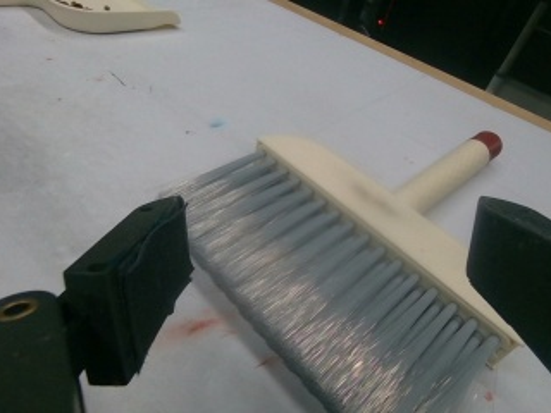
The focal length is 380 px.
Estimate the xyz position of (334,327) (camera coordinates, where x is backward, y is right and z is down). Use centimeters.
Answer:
(-14.3, 2.3, 4.7)

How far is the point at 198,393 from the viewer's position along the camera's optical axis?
0.440 ft

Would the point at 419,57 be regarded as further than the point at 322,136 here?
Yes

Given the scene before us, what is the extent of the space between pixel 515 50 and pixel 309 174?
1.556 meters

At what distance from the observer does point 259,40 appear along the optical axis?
38.9cm

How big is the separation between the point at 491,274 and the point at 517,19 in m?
1.672

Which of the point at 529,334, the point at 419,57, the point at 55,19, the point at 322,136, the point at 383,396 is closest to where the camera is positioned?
the point at 529,334

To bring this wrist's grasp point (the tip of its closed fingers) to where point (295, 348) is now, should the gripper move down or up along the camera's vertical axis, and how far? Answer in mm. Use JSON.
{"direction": "down", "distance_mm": 46}

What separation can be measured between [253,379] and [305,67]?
29.8 centimetres

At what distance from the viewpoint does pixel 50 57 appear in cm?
28.7

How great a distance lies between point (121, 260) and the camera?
2.76 inches

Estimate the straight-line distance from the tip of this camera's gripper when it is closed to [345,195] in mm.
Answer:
80

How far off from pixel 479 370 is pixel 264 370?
3.26 inches

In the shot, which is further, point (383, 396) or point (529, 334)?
point (383, 396)

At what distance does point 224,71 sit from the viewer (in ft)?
1.060

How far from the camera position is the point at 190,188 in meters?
0.186

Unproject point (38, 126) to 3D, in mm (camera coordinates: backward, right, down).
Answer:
(-225, -137, -47)

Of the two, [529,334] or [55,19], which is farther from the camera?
[55,19]

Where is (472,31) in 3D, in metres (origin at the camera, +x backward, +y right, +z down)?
(-1.493, 0.818, -0.725)

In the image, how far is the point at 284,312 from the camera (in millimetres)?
146

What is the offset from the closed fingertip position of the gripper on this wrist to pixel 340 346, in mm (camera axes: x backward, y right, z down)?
(-27, 8, 46)

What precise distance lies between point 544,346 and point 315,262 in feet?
0.332

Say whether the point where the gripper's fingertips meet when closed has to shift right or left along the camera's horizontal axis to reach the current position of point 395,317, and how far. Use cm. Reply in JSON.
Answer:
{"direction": "right", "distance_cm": 3.3}

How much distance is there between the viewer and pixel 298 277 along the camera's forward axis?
158mm

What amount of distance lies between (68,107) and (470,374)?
10.35 inches

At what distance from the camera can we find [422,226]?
180 millimetres

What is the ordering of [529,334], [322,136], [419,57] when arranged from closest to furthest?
1. [529,334]
2. [322,136]
3. [419,57]
